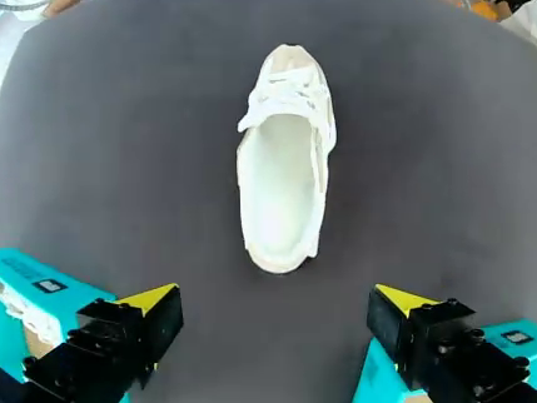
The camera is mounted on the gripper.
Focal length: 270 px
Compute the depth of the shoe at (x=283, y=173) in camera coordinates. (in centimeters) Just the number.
26.3
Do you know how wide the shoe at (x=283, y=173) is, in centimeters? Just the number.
8.7
